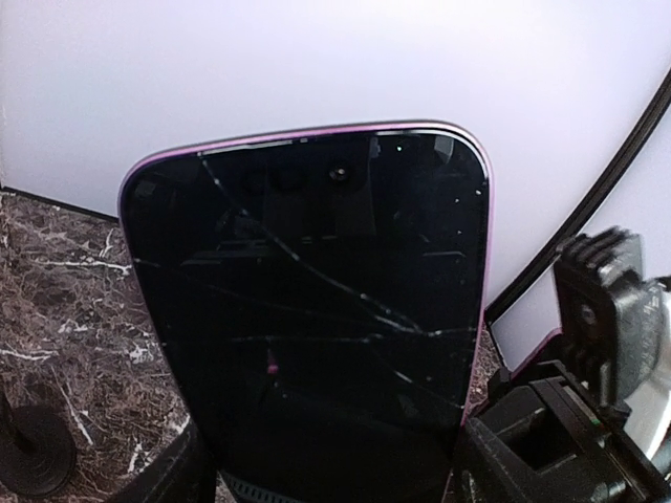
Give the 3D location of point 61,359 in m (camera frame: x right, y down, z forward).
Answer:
(-0.345, 0.139, 0.365)

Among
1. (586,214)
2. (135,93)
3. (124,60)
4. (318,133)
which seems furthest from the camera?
(586,214)

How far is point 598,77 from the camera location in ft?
1.565

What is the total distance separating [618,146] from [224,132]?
786 millimetres

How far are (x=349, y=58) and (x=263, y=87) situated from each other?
133 mm

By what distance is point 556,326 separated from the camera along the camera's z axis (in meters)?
0.682

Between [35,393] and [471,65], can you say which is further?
[471,65]

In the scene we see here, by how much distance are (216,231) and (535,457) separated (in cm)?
16.4

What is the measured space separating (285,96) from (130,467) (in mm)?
537

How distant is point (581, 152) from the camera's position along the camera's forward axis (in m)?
0.585

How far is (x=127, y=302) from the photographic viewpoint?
474 millimetres

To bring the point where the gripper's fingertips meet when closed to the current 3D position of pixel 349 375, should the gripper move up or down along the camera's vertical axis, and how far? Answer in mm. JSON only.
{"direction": "up", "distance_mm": 28}

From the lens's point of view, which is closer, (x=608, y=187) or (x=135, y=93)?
(x=135, y=93)

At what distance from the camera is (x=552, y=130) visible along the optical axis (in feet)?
1.817

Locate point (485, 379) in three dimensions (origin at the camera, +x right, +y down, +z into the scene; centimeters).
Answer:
(32.6, 26.0, 66.0)

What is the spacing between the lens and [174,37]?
0.421 m

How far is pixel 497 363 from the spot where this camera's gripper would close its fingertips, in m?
0.746

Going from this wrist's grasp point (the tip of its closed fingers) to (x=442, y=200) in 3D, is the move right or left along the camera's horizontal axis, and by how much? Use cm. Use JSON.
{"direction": "right", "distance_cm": 1.8}

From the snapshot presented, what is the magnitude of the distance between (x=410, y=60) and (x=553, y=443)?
20.22 inches

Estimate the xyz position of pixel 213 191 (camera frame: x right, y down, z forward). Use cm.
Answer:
(-2.0, -1.1, 6.0)

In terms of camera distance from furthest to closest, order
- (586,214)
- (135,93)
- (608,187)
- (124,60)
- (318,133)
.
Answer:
(586,214)
(608,187)
(135,93)
(124,60)
(318,133)

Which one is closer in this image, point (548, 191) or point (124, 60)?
point (124, 60)

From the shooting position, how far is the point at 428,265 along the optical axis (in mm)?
64

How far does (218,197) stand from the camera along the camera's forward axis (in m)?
0.060

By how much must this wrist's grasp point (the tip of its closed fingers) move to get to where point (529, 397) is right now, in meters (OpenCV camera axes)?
(0.089, 0.011, 0.043)

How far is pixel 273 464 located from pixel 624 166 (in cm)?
84.6

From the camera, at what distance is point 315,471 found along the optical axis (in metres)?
0.084
